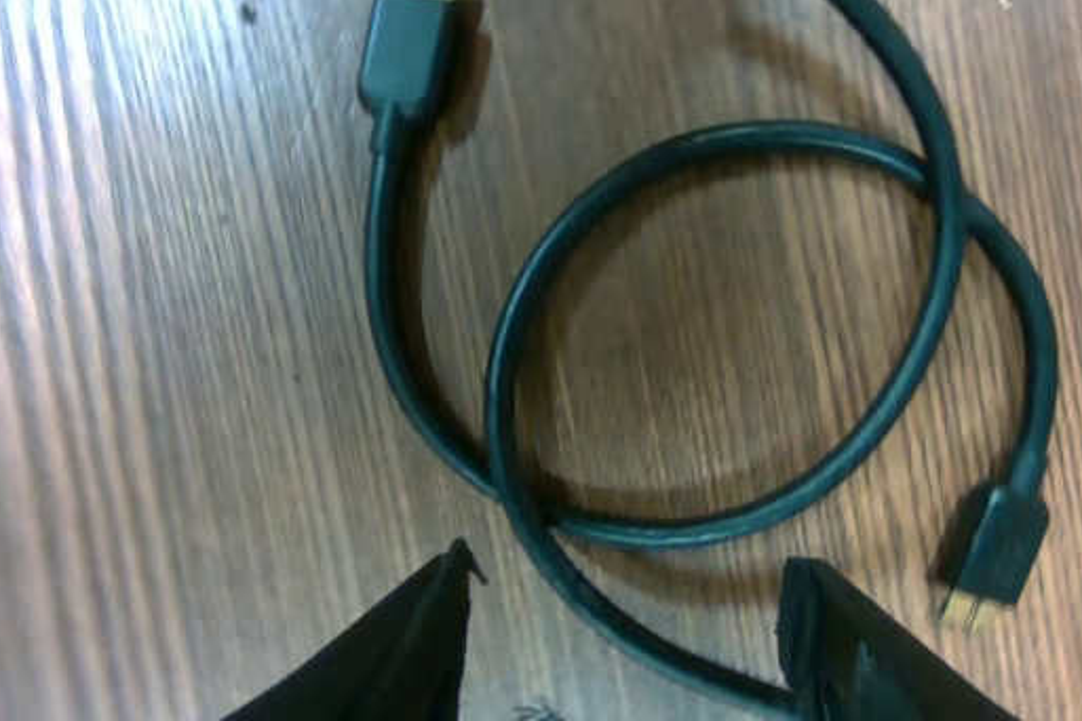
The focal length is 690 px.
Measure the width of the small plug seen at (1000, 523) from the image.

about 15 millimetres

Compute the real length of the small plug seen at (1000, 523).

about 29 millimetres

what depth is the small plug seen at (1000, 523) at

about 126 millimetres

